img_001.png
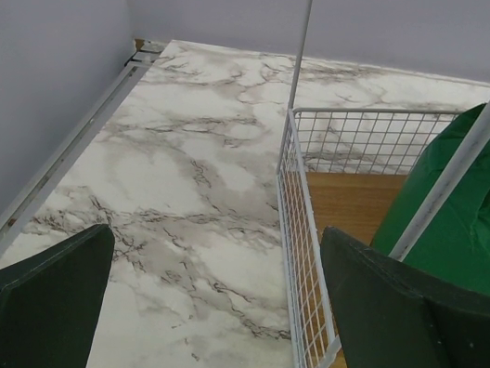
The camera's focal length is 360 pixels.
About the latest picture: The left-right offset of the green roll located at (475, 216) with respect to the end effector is 4.8 inches to the right.
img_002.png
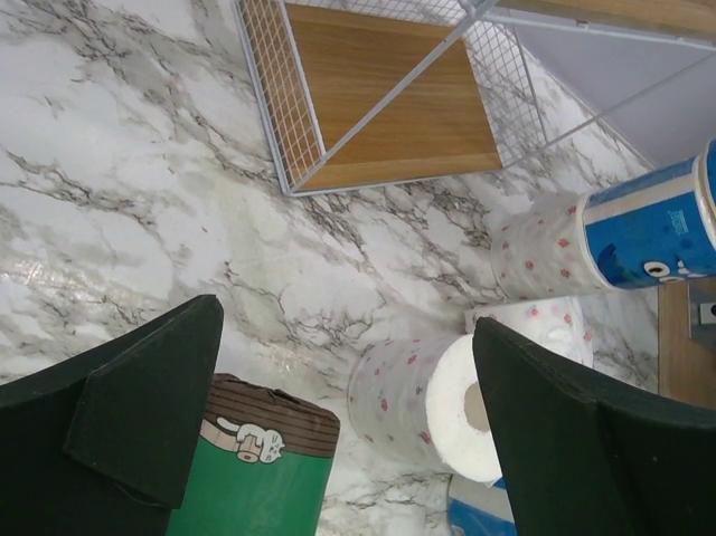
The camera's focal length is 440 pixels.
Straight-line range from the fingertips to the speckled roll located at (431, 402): 7.1 inches.
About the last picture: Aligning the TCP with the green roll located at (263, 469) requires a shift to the left.
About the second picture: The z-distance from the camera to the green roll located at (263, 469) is 9.8 inches.
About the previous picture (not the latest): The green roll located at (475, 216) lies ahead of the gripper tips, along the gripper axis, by 0.7 inches.
